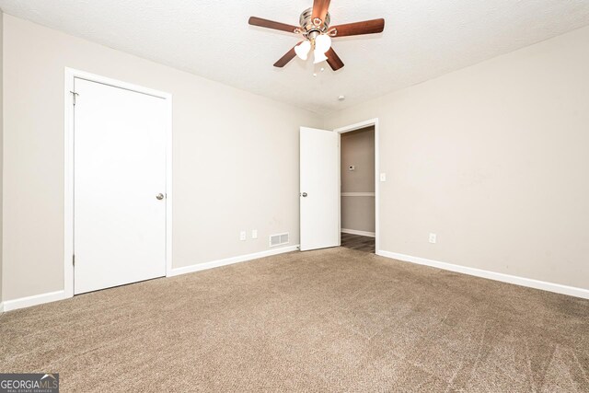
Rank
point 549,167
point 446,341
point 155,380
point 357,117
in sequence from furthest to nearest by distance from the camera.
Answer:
point 357,117 > point 549,167 > point 446,341 > point 155,380

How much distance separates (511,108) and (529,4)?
3.22ft

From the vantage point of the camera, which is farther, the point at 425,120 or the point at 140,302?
the point at 425,120

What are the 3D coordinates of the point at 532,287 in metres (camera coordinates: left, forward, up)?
(-2.43, 2.33, -0.93)

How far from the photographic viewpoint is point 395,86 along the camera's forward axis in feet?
10.9

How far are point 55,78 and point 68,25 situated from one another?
49cm

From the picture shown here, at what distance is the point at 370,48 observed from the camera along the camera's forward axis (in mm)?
2414

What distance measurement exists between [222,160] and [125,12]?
1690mm

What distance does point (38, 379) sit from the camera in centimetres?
118

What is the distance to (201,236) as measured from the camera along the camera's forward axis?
299 centimetres

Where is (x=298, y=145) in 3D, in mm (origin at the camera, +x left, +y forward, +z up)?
(-74, 4074, 904)

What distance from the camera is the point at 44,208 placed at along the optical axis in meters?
2.08

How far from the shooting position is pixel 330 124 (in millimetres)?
4441

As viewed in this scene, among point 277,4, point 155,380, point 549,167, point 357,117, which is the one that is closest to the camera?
point 155,380

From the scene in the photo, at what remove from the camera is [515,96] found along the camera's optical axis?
245 cm

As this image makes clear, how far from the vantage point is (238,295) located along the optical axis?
2199mm

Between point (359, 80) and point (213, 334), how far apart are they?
3.30 metres

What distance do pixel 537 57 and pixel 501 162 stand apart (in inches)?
42.1

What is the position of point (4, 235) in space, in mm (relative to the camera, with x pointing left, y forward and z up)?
(2451, 1926, -326)

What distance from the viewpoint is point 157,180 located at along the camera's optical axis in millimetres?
2680

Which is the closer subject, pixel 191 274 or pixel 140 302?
pixel 140 302

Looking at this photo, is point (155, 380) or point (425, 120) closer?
point (155, 380)

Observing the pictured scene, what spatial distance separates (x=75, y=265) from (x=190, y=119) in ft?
6.47
